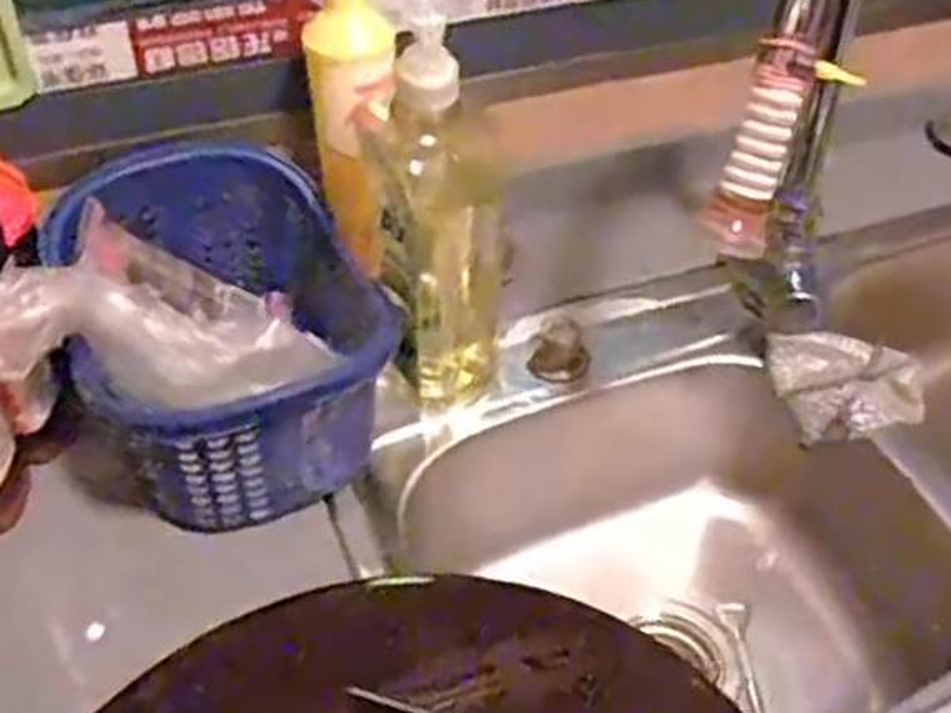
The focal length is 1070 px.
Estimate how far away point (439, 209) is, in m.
0.645
